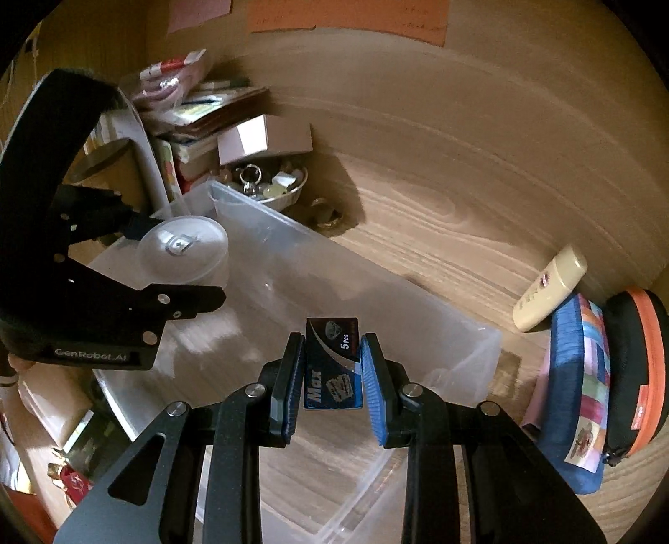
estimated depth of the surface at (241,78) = 9in.
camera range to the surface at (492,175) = 7in.
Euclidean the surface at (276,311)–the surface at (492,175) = 9in.
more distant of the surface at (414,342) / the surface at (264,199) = The surface at (264,199).
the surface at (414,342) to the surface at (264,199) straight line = 7in.
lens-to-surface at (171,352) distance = 7in.
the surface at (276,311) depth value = 8in.
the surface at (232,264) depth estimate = 9in.
